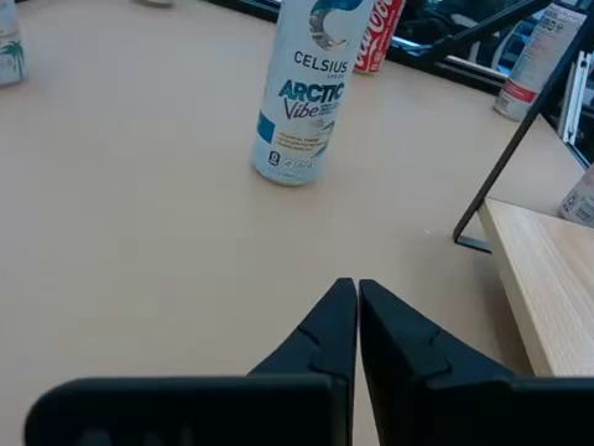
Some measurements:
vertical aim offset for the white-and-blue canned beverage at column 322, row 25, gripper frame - up 9 centimeters
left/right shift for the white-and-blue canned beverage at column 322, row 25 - left 1 centimeter
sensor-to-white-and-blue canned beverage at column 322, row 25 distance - 25 centimeters
